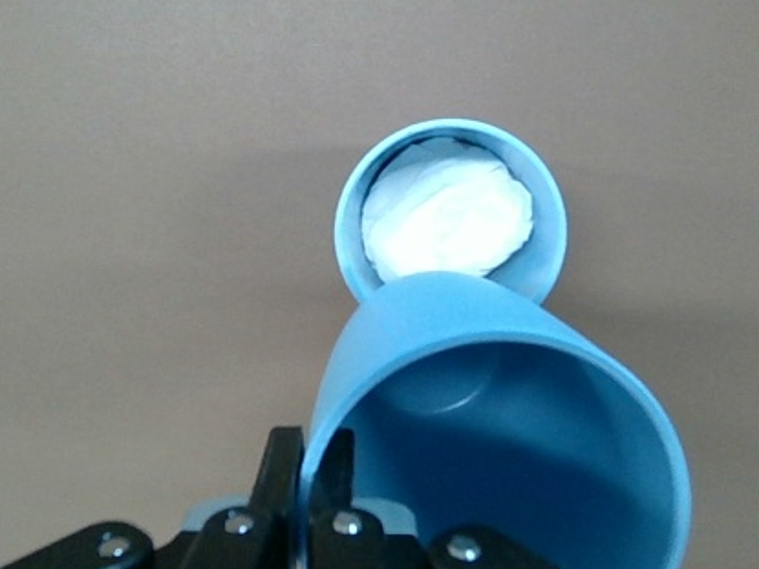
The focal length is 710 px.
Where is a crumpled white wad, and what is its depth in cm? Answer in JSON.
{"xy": [448, 213], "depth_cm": 28.1}
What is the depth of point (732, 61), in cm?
33.2
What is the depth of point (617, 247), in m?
0.345
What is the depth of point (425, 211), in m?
0.283
